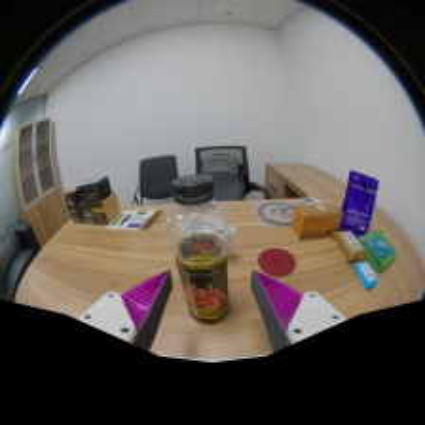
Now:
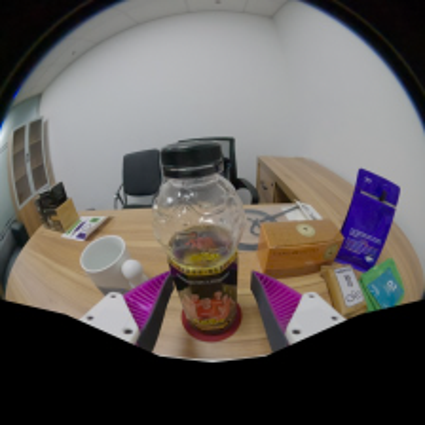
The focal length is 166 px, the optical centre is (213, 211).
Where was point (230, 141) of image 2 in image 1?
[242, 149]
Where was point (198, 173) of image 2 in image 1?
moved
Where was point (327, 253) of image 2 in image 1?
[334, 221]
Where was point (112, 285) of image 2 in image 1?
hidden
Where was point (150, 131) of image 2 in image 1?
[165, 138]
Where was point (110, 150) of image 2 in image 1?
[125, 155]
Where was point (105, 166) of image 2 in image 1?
[118, 170]
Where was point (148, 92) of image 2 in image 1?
[163, 100]
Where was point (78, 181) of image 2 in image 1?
hidden
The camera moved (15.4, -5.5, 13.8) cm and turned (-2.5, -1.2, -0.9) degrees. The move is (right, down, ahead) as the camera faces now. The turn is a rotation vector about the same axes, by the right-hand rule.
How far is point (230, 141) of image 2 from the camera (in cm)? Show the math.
Match in image 1: (242, 149)
Lens distortion: too large to triangulate
Estimated depth ≈ 111.0 cm
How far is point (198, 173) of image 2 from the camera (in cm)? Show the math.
Match in image 1: it moved, so can't triangulate
Estimated depth ≈ 9.7 cm
